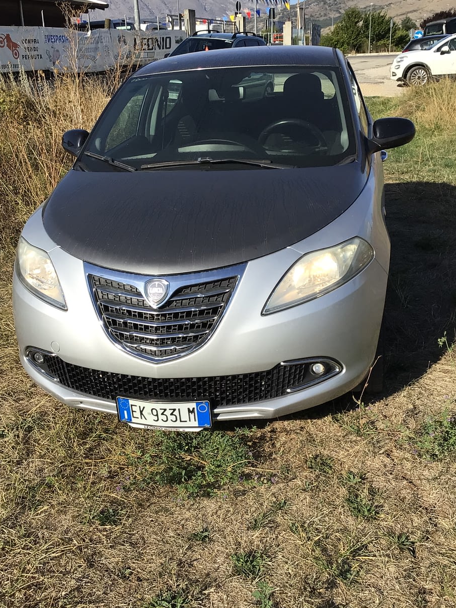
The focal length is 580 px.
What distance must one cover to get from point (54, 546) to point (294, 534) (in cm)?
92

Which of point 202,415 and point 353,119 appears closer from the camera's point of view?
point 202,415

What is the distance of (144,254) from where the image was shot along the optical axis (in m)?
2.32

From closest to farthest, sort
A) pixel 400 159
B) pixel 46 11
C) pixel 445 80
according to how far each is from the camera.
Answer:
pixel 400 159 → pixel 445 80 → pixel 46 11

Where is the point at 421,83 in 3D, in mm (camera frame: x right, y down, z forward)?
(4989, -5698, 14900)

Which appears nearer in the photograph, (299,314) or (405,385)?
(299,314)

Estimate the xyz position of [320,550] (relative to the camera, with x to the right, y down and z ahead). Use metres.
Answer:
(0.34, 0.90, 2.12)

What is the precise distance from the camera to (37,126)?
19.7 ft

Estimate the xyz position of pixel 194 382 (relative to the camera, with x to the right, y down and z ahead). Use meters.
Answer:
(-0.14, 0.32, 2.32)

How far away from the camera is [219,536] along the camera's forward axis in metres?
2.23

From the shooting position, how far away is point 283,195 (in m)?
2.63

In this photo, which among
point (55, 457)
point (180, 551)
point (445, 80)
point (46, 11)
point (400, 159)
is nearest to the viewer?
point (180, 551)

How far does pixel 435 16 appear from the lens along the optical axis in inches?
1677

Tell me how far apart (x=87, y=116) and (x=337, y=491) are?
5.22 m

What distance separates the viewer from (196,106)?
354 cm

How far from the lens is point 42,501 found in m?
2.46

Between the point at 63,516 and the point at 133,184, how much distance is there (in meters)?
1.59

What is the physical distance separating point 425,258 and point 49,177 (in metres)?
3.68

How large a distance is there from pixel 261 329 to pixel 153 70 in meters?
2.54

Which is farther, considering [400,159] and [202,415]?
[400,159]

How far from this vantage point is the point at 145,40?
819 cm

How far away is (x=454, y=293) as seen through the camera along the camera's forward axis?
4.13 metres

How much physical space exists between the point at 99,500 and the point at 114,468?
20 centimetres
